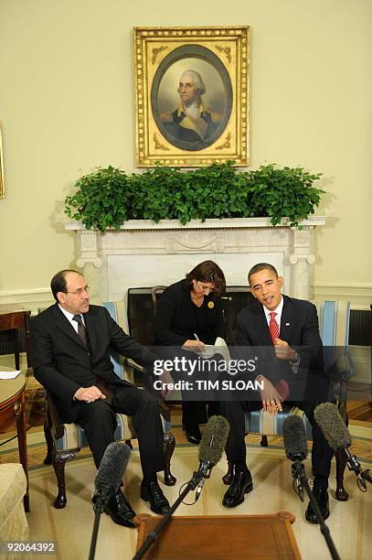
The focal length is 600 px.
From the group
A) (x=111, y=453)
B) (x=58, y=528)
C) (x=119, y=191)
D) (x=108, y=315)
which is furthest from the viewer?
(x=119, y=191)

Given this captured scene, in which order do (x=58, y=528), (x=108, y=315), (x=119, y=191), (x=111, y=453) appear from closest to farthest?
(x=111, y=453) < (x=58, y=528) < (x=108, y=315) < (x=119, y=191)

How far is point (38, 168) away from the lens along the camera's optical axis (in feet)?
20.2

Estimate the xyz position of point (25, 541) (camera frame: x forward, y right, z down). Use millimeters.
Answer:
(2717, -733, 1189)

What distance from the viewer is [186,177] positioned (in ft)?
18.1

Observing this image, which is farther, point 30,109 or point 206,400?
point 30,109

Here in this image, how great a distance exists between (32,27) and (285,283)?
361cm

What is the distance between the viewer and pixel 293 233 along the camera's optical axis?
19.2ft

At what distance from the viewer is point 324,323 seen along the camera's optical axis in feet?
13.7

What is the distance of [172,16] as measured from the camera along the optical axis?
6.04 metres

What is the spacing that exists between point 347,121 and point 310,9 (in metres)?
1.18

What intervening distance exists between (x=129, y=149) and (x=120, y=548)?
420cm

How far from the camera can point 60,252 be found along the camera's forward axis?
20.6 ft

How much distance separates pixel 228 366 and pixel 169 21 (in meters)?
3.90

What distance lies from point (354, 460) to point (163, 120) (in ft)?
16.1

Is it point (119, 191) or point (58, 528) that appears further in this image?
point (119, 191)

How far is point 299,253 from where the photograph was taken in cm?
585

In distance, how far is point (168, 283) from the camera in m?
6.00

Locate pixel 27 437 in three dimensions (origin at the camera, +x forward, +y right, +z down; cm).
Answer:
(462, -122, 122)

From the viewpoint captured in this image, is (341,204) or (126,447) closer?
(126,447)

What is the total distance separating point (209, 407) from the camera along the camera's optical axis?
421cm

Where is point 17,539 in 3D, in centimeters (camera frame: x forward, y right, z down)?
(263, -74, 114)

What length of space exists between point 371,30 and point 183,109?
6.74 feet
